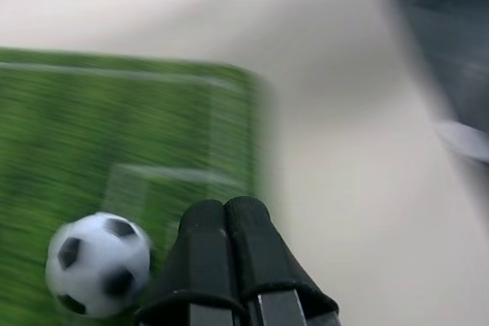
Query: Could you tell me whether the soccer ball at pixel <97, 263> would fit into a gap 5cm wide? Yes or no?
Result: Yes
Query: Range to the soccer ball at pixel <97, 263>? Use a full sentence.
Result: In this image, the depth of the soccer ball at pixel <97, 263> is roughly 8.7cm.
